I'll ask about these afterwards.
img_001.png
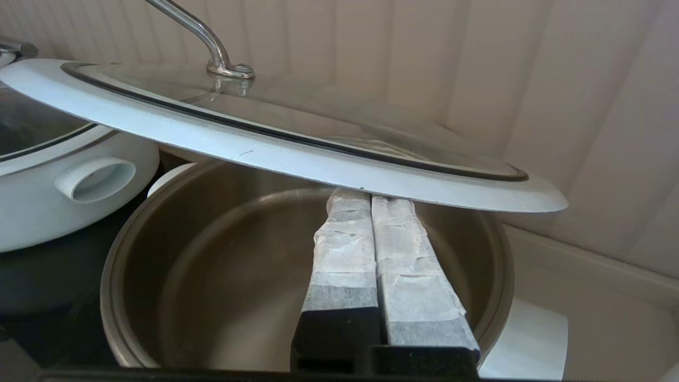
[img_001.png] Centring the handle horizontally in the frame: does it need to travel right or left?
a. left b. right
b.
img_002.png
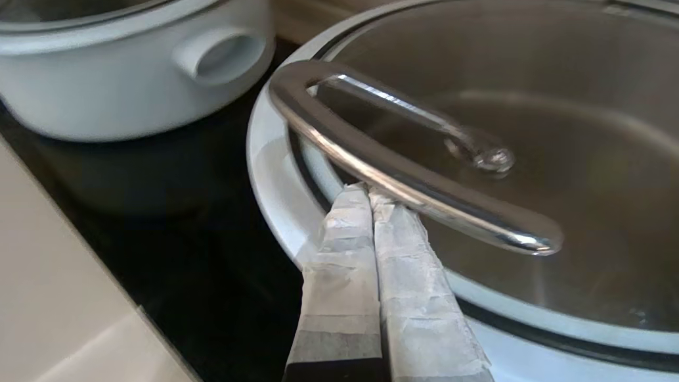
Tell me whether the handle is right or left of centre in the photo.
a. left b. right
a.
